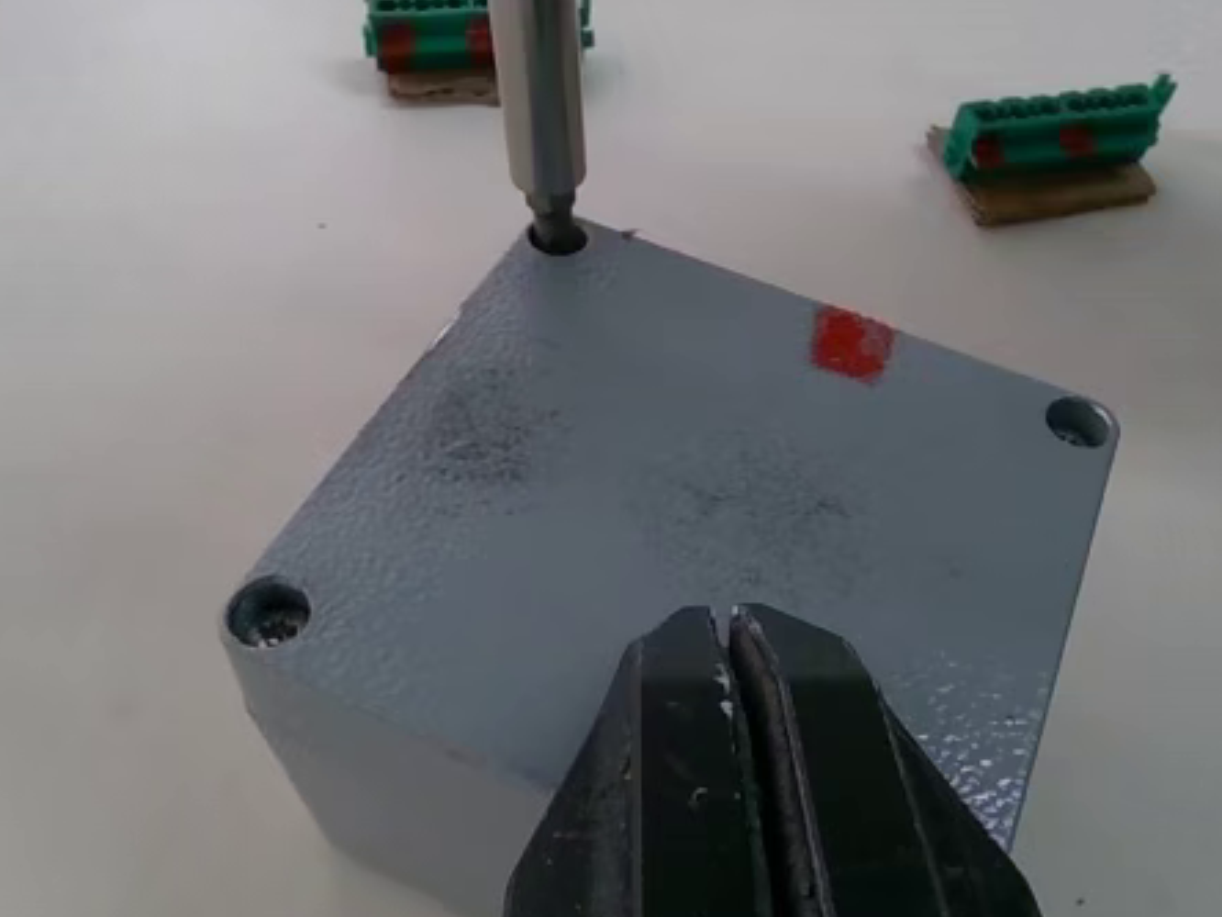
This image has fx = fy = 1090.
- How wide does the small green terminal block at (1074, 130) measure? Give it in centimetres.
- 1.5 cm
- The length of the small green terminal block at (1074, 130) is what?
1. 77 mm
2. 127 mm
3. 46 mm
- 3.
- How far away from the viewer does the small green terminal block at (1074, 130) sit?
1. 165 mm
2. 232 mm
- 2.
